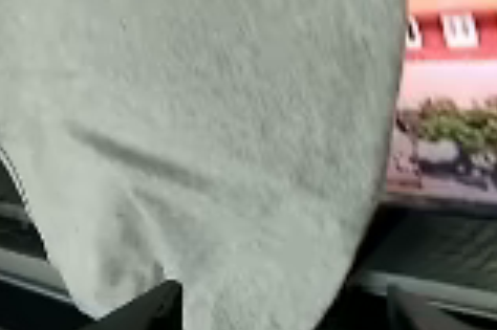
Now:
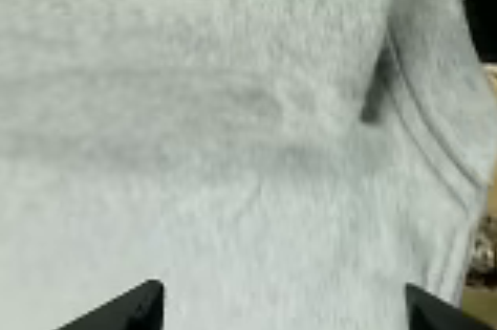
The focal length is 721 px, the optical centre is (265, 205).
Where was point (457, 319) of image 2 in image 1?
on the gripper
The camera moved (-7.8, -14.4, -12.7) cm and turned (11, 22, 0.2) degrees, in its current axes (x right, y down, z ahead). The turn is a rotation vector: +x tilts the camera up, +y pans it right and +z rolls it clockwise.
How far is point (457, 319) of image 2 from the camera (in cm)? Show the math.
Match in image 1: it moves with the camera, so can't triangulate
Estimated depth ≈ 15.6 cm
